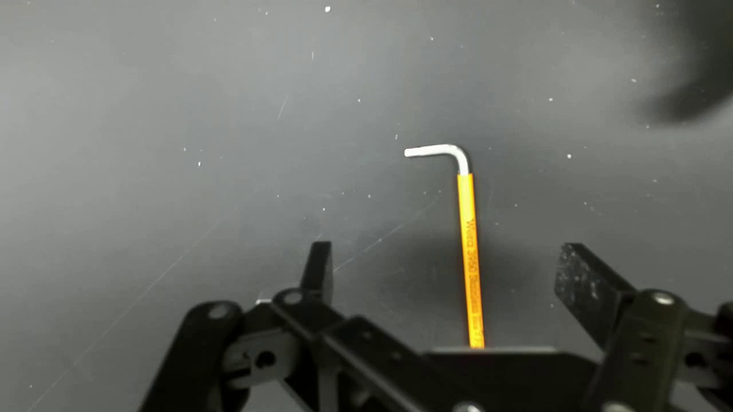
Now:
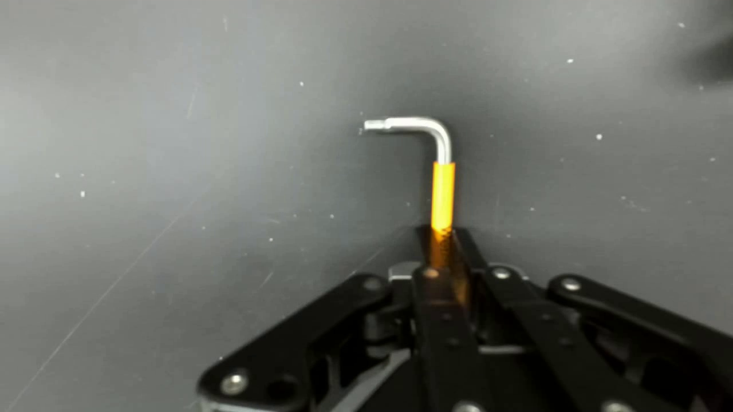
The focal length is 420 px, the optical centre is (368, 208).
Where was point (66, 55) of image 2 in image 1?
[203, 68]
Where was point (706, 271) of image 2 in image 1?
[648, 267]
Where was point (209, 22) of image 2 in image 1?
[301, 53]
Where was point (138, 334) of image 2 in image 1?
[220, 269]
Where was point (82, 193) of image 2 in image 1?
[199, 163]
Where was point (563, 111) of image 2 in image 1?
[544, 136]
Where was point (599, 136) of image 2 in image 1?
[569, 155]
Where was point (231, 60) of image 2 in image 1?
[312, 80]
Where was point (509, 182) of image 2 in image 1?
[500, 184]
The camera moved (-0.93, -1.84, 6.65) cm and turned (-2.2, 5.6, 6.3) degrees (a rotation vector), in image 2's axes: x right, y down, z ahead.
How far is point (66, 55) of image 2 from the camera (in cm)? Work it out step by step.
Same point in image 1: (203, 68)
Lens distortion: small
With the camera's turn undone = (203, 68) rotated by (2.2, -5.6, -6.3) degrees = (135, 65)
Disparity in x = 135 - 66 = 69 px
Pixels from centre = 135 - 368 = -233 px
Depth = (focal length * move right - pixels from centre * move ahead) / disparity = (420 * (-0.93) - (-233) * 6.65) / 69 = (-390.6 - (-1549.45)) / 69 = 1158.85 / 69 = 16.8 cm
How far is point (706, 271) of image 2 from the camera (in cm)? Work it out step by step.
Same point in image 1: (648, 267)
Lens distortion: small
With the camera's turn undone = (648, 267) rotated by (2.2, -5.6, -6.3) degrees = (595, 221)
Disparity in x = 595 - 706 = -111 px
Pixels from centre = 595 - 368 = 227 px
Depth = (focal length * move right - pixels from centre * move ahead) / disparity = (420 * (-0.93) - 227 * 6.65) / (-111) = (-390.6 - 1509.55) / (-111) = -1900.15 / (-111) = 17.1 cm
